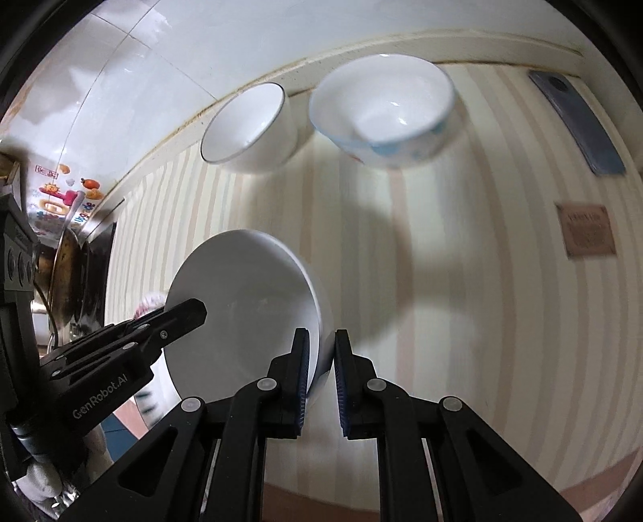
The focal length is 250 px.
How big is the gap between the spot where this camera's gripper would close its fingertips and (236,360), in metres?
0.069

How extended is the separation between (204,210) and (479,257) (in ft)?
1.017

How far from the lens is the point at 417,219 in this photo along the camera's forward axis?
0.599 ft

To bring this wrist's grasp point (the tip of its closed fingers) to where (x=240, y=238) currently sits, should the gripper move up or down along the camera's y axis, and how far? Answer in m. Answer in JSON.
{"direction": "up", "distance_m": 0.055}

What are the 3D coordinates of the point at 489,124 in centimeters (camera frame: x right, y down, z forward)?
(16.1, -14.0, 16.3)

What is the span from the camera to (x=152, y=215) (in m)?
0.365

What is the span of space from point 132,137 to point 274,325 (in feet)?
1.445

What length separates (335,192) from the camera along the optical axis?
0.216m

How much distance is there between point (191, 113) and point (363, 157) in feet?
0.996

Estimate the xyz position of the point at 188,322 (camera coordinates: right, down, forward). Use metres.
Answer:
(-0.080, 0.031, 0.135)

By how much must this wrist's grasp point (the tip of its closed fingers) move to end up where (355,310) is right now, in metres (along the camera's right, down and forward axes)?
(0.027, -0.006, 0.063)

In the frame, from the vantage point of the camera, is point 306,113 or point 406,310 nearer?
point 406,310

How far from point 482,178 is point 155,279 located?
0.429 metres

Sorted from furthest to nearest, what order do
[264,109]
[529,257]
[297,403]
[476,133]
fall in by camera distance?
[264,109], [476,133], [529,257], [297,403]

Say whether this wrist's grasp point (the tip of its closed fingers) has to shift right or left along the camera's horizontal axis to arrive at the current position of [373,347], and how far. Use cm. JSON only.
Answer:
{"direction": "right", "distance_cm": 4.0}

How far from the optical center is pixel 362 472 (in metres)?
0.160

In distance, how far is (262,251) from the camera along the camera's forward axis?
137mm

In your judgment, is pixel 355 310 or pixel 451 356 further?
pixel 355 310

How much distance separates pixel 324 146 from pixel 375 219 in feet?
0.326

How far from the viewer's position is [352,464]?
16.6cm

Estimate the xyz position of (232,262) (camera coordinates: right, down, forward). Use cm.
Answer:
(-5.3, -0.5, 14.3)

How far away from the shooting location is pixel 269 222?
9.48 inches

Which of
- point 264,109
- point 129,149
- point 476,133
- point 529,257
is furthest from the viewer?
point 129,149

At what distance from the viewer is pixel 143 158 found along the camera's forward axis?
36.7 centimetres

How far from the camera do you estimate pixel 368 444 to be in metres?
0.165

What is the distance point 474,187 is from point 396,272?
0.098 m
